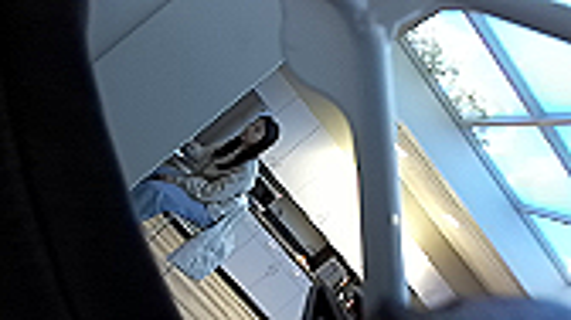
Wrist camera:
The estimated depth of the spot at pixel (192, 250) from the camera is 212 centimetres.
